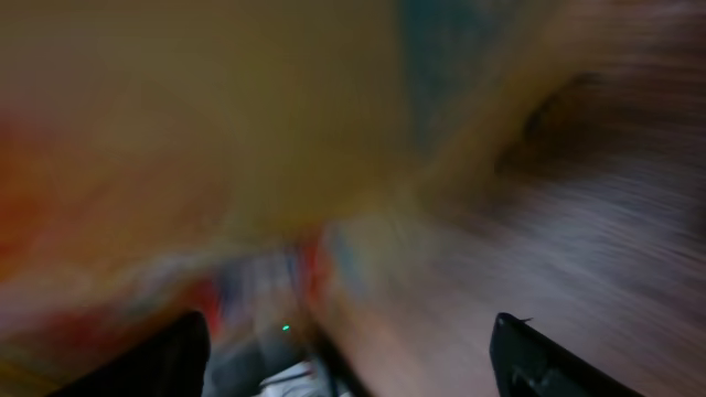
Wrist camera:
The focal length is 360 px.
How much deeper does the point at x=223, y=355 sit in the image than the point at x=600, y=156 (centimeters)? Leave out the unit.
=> 30.2
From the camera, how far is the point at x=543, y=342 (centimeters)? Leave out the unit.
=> 7.4
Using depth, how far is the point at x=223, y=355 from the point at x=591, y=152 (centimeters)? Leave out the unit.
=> 41.4
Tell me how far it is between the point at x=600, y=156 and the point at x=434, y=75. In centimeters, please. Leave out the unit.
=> 6.7
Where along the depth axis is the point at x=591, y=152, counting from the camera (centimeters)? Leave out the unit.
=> 10.1
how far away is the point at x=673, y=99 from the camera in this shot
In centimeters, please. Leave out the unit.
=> 8.1
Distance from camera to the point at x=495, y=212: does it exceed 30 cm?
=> No
